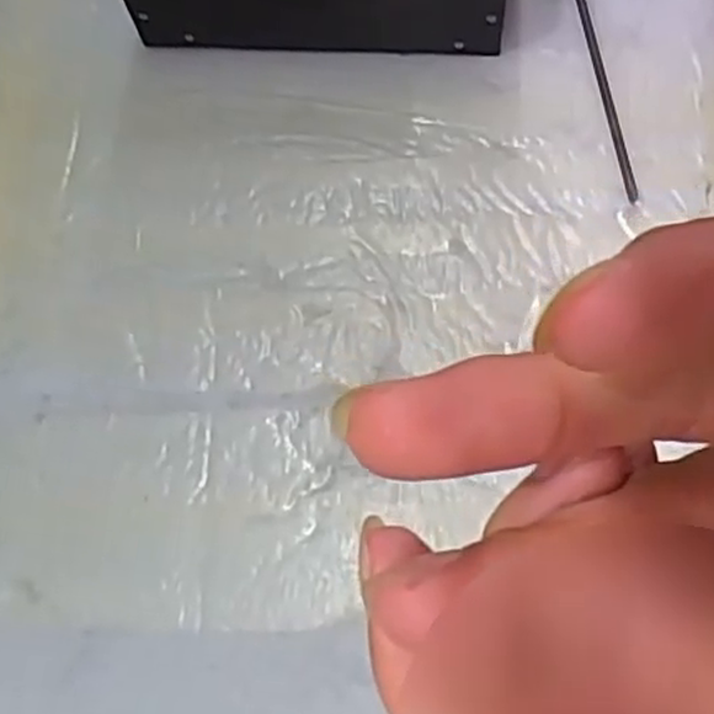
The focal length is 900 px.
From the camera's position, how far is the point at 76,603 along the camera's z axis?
1.253 ft

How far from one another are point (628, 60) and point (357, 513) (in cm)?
25.5

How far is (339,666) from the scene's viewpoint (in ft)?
1.20

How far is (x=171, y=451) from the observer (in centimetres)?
39.7

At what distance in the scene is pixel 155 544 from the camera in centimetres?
38.6

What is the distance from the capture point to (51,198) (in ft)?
1.45

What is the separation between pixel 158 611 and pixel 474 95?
10.77 inches

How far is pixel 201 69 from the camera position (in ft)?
1.49

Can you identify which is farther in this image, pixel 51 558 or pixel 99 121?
pixel 99 121

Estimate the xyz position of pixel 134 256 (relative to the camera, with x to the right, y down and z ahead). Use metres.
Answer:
(-0.102, -0.048, 0.428)

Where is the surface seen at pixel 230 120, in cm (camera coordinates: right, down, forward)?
(-6.1, -11.7, 44.4)

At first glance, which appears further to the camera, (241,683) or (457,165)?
(457,165)

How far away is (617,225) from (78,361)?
251 millimetres

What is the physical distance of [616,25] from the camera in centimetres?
43.8

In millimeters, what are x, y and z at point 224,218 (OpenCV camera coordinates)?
(-61, -66, 427)

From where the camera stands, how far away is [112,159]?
44.6cm

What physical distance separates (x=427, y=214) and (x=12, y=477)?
0.21 metres

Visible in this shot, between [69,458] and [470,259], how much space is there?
19.5 centimetres

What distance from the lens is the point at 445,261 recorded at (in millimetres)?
412

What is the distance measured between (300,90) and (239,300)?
0.11 meters

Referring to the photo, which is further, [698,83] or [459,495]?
[698,83]
